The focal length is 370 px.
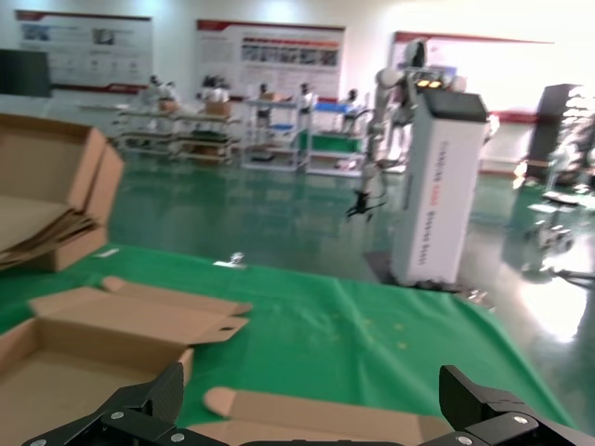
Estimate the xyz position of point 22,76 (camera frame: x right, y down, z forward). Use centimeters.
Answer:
(-433.6, -232.1, 564.4)

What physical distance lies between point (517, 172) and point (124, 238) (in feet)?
18.329

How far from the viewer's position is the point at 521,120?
546.8 cm

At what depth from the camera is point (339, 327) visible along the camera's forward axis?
65.7 centimetres

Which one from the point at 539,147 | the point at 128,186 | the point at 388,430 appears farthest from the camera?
the point at 539,147

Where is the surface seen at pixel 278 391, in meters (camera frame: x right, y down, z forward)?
(-0.029, 0.230, 0.498)

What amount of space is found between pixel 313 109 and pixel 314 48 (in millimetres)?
1210

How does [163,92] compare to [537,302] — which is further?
[163,92]

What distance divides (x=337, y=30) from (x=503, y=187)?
356.2 cm

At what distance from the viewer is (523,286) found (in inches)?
99.44

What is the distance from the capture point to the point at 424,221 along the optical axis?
1.621m

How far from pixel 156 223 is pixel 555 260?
11.276ft

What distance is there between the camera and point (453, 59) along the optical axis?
5.457 metres

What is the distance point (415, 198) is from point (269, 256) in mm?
1410

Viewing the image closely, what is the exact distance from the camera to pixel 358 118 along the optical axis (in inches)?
202.11

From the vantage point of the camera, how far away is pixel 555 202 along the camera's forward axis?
315.8 cm

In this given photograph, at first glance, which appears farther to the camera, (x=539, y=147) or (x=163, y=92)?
(x=163, y=92)

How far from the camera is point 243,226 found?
10.932ft

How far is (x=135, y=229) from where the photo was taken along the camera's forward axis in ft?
9.831

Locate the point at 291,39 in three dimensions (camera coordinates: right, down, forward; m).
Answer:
(-0.125, -2.938, 5.746)

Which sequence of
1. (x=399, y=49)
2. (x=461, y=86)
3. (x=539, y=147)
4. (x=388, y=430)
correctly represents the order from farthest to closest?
(x=399, y=49) > (x=539, y=147) > (x=461, y=86) > (x=388, y=430)

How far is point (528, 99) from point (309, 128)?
3.339 meters

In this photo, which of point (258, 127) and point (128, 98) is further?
point (128, 98)
